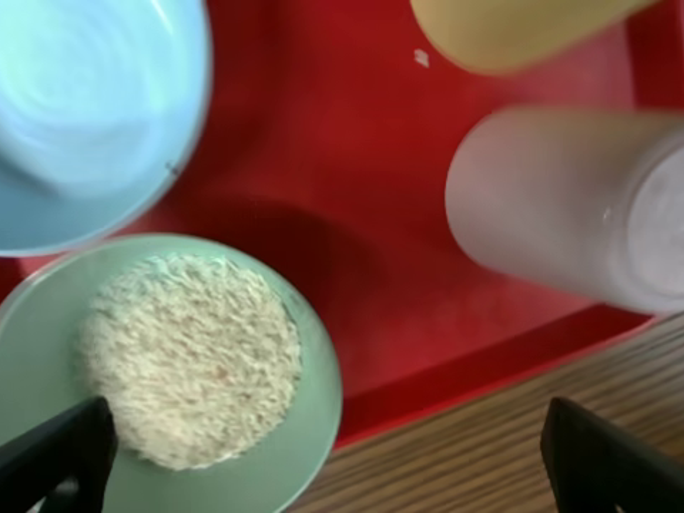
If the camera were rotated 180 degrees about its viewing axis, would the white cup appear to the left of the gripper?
yes
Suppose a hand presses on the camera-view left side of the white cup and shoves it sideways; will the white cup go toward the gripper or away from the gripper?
away from the gripper
